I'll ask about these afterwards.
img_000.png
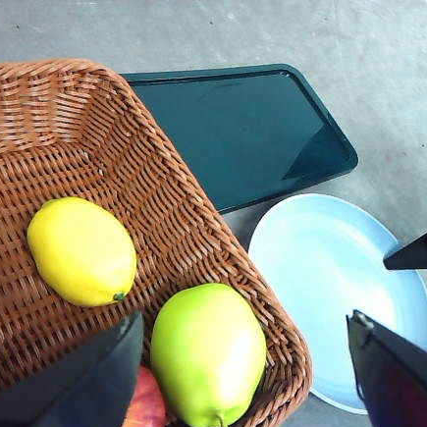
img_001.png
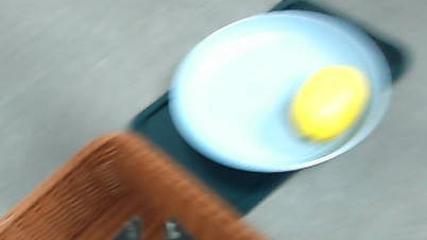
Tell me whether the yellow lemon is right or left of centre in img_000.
Left
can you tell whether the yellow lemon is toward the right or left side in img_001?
Right
